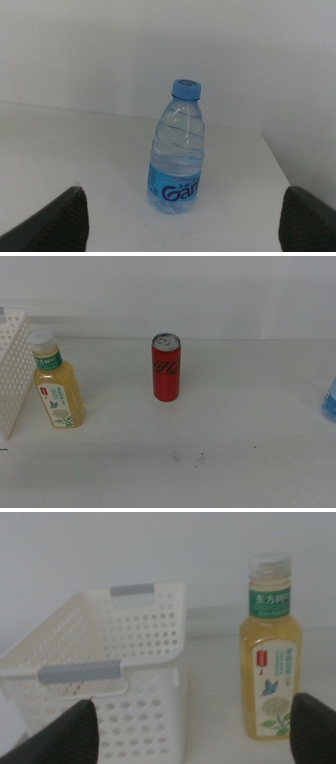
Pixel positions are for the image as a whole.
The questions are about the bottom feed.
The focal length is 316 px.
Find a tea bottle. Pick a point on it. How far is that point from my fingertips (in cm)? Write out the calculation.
Where the fingertips would meet: pixel (197, 715), depth ≈ 11.9 cm
Tea bottle: pixel (270, 652), depth ≈ 30.8 cm
Ahead = object depth - fingertip depth = 30.8 - 11.9 = 18.9 cm
Right of the fingertips ≈ 7.7 cm
Down from the fingertips ≈ -1.6 cm
Distance = sqrt(ahead^2 + right^2 + down^2) = sqrt(18.9^2 + 7.7^2 + (-1.6)^2) = 20.5 cm
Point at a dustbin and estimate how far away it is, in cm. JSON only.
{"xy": [100, 676], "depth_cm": 27.2}
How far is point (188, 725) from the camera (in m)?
0.410
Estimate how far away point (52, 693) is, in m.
0.287
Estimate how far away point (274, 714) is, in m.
0.339
